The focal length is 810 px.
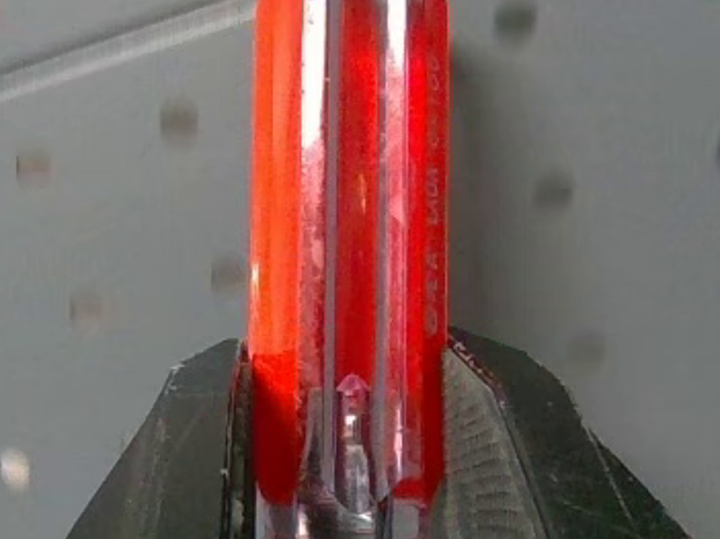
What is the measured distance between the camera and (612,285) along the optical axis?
131 millimetres

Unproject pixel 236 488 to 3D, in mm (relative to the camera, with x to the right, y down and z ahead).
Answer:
(-11, 20, 71)

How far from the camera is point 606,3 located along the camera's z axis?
12.2 centimetres

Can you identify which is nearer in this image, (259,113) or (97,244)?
(259,113)

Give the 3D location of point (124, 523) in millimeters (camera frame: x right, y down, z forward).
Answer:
(-20, 22, 66)

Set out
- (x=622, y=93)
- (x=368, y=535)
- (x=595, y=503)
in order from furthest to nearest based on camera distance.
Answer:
(x=622, y=93) > (x=368, y=535) > (x=595, y=503)

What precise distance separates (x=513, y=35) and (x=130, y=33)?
0.193 ft

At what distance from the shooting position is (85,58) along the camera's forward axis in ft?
0.41

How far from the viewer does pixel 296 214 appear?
0.306 feet

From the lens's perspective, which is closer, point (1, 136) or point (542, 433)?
point (542, 433)

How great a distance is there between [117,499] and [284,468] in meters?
0.03

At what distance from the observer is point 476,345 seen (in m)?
0.10

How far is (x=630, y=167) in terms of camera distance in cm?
12.7

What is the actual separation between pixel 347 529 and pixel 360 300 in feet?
0.09

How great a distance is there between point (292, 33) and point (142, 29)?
4.1cm

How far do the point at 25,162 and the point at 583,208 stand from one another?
0.09 metres

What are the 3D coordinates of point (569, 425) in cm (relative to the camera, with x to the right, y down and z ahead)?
(1.9, 1.5, 7.8)

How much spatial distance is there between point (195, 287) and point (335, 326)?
48 millimetres

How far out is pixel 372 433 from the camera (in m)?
0.09

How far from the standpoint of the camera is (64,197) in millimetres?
131

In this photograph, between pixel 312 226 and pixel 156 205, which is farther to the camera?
pixel 156 205

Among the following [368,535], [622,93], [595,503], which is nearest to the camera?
[595,503]

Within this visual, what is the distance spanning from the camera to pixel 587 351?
134 mm
